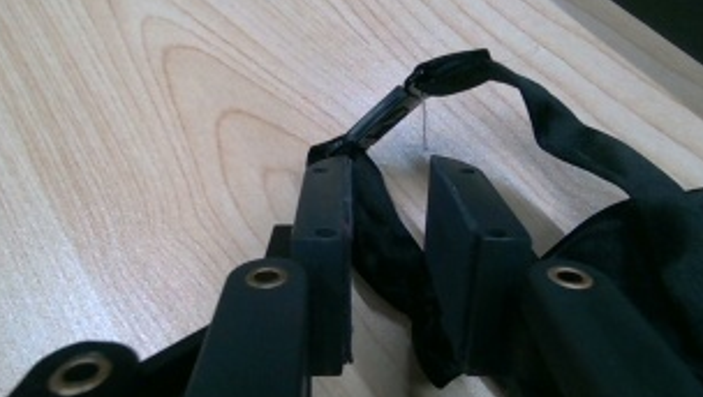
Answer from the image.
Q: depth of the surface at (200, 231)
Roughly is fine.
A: roughly 11 centimetres
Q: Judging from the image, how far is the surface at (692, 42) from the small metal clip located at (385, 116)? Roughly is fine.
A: roughly 9 centimetres
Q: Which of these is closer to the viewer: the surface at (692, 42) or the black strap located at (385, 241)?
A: the black strap located at (385, 241)
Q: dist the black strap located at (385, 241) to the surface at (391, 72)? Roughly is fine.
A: roughly 6 centimetres
